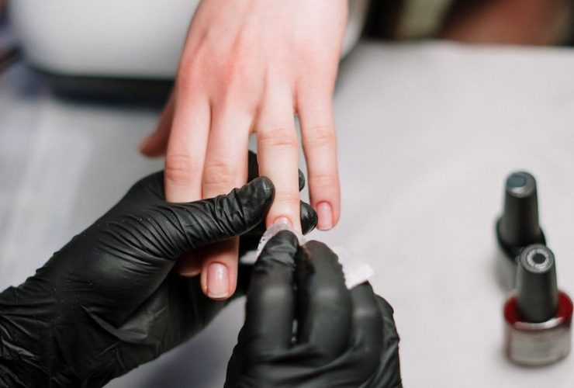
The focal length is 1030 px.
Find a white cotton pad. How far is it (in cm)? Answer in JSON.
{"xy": [344, 256], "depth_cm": 44.9}
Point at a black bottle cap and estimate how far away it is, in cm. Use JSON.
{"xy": [520, 215], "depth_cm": 49.5}
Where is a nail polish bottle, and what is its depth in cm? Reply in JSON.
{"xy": [537, 311], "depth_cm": 47.4}
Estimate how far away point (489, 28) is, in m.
0.68
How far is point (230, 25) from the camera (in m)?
0.55
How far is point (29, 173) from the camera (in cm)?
61.6
